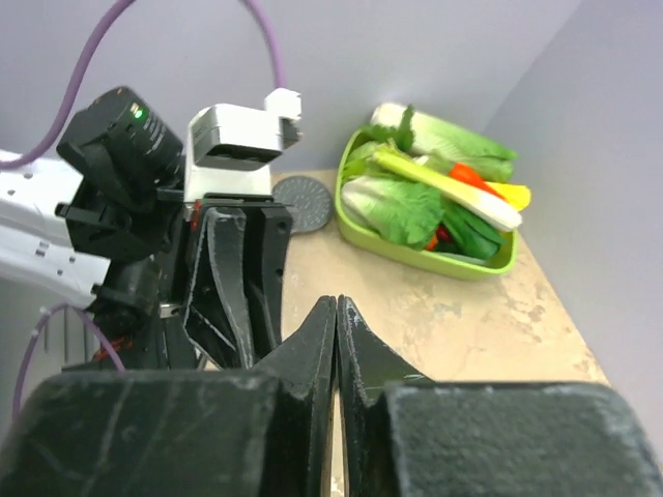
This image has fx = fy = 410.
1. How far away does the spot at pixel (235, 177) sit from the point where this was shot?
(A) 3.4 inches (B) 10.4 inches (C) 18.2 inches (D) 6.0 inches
(B)
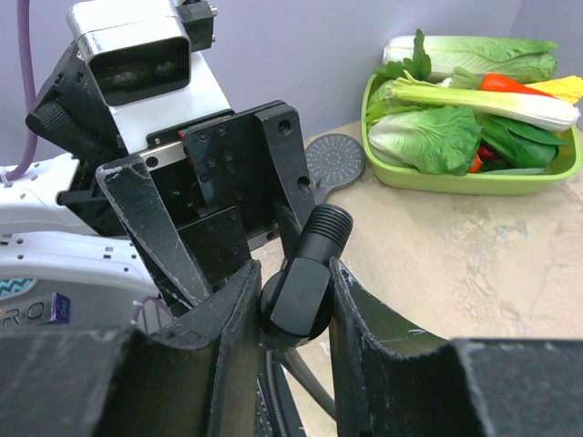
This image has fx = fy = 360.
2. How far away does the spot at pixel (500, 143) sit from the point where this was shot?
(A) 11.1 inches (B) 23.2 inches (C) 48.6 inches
(B)
